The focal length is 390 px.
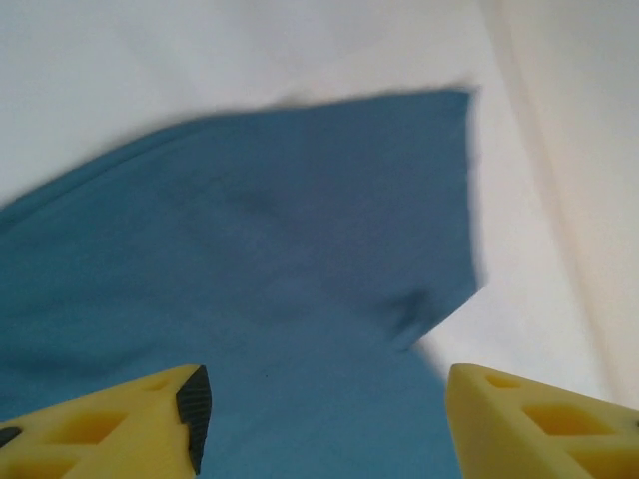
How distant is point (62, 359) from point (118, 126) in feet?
0.41

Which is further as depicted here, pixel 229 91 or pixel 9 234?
pixel 229 91

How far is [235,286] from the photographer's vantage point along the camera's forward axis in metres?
0.24

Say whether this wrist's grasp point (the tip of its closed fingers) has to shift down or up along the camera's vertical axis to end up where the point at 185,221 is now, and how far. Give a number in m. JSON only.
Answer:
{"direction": "up", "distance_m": 0.045}

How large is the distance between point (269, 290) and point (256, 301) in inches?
0.41

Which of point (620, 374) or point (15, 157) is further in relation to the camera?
point (620, 374)

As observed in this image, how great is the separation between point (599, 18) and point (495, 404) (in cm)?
27.7

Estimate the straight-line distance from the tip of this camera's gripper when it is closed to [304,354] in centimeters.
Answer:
17.9

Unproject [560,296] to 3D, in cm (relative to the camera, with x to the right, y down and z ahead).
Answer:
(23.9, 5.8, 38.7)

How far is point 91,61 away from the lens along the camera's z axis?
0.604ft

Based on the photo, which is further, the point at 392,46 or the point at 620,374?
the point at 620,374

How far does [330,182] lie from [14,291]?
17.9 cm

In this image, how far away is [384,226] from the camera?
0.909 ft

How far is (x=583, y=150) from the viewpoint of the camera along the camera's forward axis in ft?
1.00

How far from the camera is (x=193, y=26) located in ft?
0.66

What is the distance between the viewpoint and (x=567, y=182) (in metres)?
0.34

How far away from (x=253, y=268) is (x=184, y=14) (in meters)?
0.14

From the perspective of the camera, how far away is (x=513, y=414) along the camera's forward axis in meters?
0.07

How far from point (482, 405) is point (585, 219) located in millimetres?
345

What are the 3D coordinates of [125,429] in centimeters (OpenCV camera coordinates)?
(-3.2, 3.1, 6.3)

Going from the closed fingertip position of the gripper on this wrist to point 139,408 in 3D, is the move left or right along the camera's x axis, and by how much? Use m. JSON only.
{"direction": "left", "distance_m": 0.034}

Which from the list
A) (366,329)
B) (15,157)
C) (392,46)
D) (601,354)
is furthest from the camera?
(601,354)

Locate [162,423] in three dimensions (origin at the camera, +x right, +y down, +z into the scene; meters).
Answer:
(-0.028, 0.033, 0.070)

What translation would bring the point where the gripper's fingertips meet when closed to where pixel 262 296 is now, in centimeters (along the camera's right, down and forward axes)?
(-3.8, 0.1, 15.1)

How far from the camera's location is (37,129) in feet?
0.59

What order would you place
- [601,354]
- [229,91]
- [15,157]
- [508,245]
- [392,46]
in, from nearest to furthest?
[15,157] → [229,91] → [392,46] → [508,245] → [601,354]

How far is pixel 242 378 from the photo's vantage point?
0.816 feet
